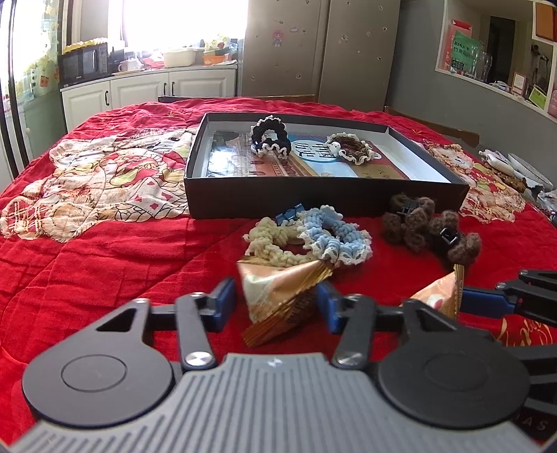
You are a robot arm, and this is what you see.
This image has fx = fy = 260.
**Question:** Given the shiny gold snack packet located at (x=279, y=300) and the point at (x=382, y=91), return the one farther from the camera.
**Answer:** The point at (x=382, y=91).

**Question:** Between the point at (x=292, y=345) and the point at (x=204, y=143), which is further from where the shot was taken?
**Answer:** The point at (x=204, y=143).

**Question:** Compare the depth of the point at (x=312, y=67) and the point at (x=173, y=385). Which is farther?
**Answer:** The point at (x=312, y=67).

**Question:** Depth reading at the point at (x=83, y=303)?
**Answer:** 13.6 cm.

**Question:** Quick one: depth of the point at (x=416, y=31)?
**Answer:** 107.5 cm.

